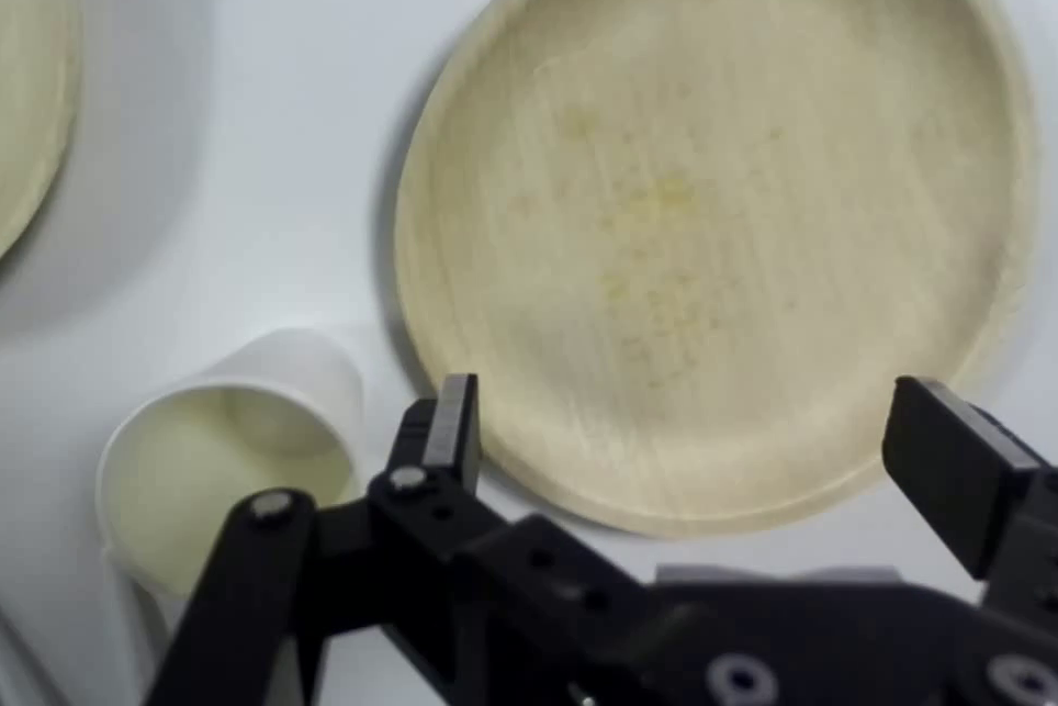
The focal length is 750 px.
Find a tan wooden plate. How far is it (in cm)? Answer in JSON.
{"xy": [715, 204], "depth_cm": 30.3}
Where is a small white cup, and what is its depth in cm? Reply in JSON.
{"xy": [247, 429], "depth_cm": 31.2}
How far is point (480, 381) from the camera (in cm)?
30.6
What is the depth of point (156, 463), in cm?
24.6
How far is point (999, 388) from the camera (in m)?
0.343
